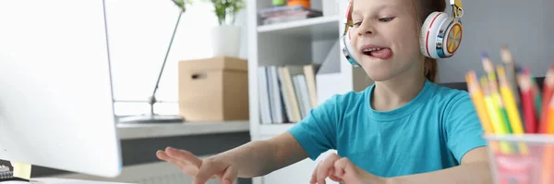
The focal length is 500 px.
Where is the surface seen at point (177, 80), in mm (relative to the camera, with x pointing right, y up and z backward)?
(-458, 51, -2283)

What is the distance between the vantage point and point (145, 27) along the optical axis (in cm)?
222

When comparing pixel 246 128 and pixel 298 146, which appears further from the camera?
pixel 246 128

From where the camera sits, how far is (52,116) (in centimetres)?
67

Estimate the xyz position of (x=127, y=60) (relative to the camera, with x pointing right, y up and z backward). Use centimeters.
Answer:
(-64, 14, -213)

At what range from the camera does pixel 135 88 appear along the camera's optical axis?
86.0 inches

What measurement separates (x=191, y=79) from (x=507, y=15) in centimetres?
128

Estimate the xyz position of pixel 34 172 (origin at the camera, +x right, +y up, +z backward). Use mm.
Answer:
(-729, -242, -1489)

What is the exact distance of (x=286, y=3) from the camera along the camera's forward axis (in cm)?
212

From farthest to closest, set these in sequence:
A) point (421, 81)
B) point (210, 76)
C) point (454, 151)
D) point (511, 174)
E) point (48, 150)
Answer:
point (210, 76), point (421, 81), point (454, 151), point (48, 150), point (511, 174)

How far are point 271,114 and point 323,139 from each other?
0.93 metres

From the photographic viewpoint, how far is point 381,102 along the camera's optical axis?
1.06m

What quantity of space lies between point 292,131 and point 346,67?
72 centimetres

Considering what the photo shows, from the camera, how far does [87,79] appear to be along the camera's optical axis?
0.61m

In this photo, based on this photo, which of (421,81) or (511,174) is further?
(421,81)

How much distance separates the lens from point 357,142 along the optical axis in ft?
3.50

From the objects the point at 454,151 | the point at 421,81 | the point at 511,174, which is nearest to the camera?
the point at 511,174

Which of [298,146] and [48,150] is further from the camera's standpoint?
[298,146]

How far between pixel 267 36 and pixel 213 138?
1.68ft

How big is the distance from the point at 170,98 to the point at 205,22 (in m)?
0.43

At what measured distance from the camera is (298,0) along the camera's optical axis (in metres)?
2.00

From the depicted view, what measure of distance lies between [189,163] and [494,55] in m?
1.44

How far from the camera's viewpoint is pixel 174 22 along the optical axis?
2.36 metres
